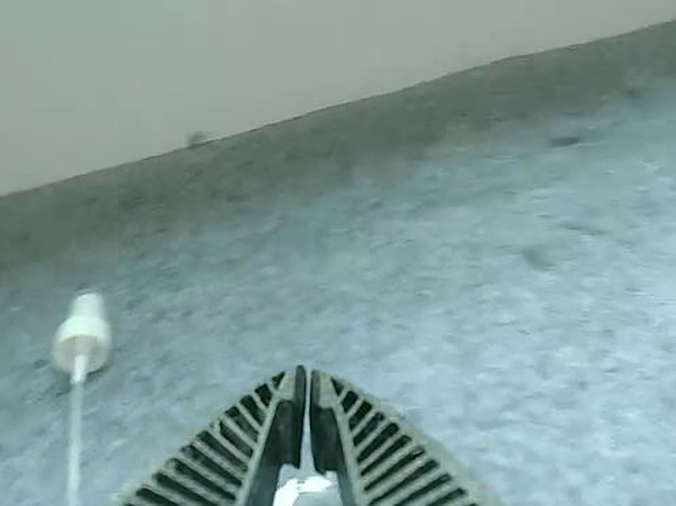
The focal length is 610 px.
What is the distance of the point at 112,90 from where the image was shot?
0.416 m

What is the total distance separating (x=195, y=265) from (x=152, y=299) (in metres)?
0.030

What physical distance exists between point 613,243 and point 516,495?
0.141m

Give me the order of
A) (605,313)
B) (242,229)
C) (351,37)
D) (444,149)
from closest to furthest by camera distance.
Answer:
(605,313) < (242,229) < (444,149) < (351,37)

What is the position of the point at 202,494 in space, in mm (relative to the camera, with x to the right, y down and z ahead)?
(-20, 35, 90)

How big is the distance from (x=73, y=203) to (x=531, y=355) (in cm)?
31.1

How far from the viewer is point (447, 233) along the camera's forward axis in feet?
1.046

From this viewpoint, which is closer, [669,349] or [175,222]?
[669,349]

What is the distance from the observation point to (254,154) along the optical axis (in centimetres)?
42.0

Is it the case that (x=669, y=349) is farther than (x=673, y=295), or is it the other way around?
(x=673, y=295)

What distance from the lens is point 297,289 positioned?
0.306 metres

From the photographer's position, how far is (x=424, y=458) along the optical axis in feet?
0.319

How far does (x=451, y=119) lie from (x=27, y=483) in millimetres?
314

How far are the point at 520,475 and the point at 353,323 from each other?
100 millimetres

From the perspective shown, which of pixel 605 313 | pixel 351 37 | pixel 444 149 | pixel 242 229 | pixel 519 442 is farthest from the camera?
pixel 351 37

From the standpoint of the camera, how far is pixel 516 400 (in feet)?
0.769

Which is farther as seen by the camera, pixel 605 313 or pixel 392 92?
pixel 392 92

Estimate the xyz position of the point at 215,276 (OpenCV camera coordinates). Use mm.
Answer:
(-65, 12, 327)

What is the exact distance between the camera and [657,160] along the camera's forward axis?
1.104ft

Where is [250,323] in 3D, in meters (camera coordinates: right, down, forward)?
(-0.042, 0.034, 0.293)

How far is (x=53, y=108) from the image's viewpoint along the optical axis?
16.32 inches

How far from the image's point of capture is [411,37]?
441mm

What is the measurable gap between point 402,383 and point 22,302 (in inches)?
8.57
